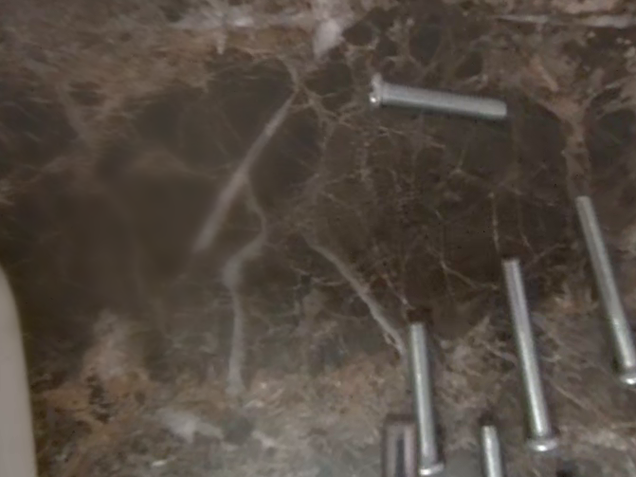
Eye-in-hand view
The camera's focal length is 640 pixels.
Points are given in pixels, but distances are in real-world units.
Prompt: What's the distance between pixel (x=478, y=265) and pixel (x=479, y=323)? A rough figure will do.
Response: 14 millimeters

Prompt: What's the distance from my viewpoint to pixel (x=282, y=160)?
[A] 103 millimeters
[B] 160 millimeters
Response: [B] 160 millimeters

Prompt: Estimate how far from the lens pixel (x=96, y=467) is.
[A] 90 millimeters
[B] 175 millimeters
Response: [B] 175 millimeters

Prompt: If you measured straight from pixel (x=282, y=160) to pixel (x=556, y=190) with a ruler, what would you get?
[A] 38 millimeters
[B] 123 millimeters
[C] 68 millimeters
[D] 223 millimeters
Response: [C] 68 millimeters

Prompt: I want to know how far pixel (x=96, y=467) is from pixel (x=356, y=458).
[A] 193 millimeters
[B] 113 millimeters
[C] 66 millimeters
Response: [C] 66 millimeters

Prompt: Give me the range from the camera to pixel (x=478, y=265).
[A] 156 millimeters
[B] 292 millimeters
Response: [A] 156 millimeters

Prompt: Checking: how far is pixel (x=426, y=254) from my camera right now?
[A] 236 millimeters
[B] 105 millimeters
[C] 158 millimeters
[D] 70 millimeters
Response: [C] 158 millimeters

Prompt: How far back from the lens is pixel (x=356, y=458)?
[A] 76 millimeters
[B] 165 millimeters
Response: [B] 165 millimeters

